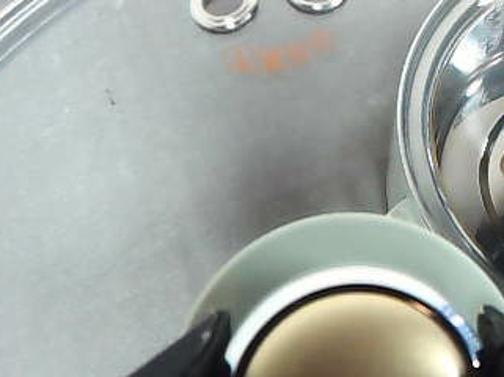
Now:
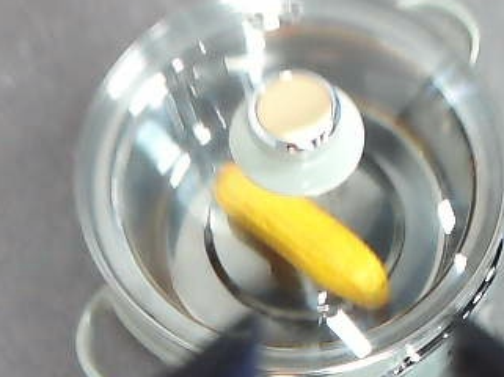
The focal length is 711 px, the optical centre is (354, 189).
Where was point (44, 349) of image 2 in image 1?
hidden
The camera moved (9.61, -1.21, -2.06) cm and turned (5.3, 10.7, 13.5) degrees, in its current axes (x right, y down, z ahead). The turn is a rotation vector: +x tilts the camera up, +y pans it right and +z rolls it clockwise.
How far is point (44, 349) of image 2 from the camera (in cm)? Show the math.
Same point in image 1: hidden, so can't triangulate
Estimated depth ≈ 49.1 cm
